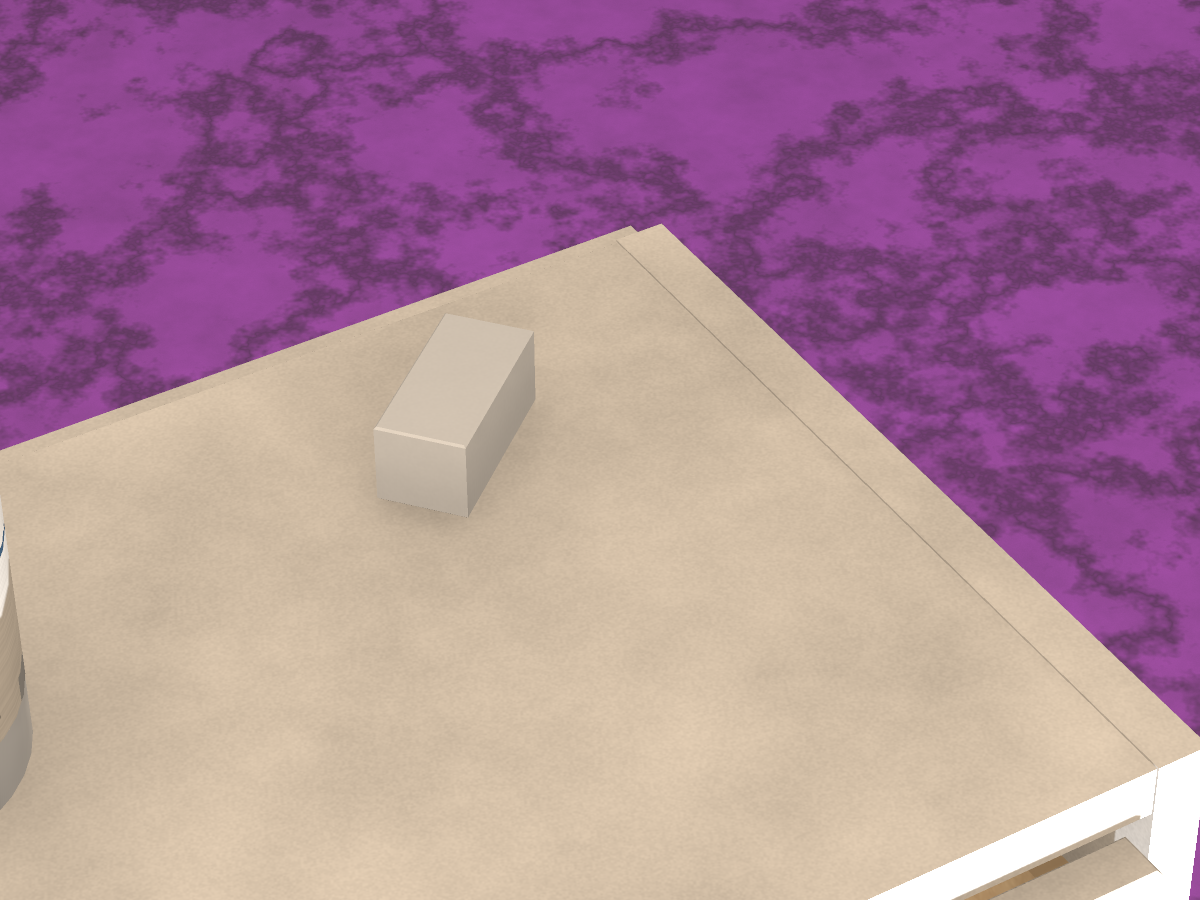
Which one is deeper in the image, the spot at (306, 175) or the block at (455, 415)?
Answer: spot at (306, 175)
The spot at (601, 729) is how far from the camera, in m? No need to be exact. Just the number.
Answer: 0.7
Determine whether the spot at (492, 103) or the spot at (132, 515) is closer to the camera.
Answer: spot at (132, 515)
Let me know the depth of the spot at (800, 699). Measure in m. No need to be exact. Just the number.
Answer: 0.7
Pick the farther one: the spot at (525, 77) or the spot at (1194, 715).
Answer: spot at (525, 77)
